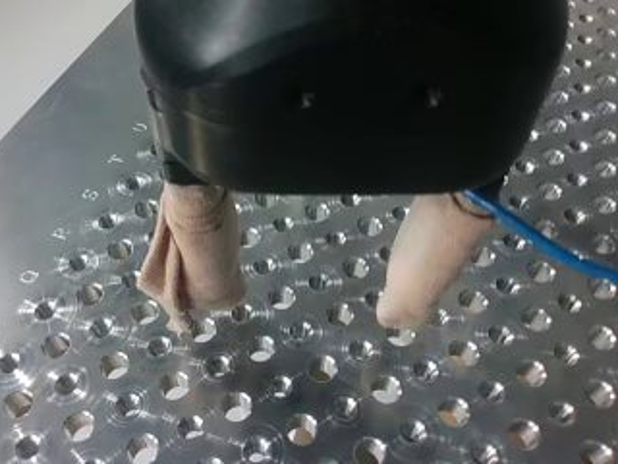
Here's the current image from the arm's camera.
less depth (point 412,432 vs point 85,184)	Point 412,432
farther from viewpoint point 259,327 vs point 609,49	Point 609,49
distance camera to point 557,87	272 mm
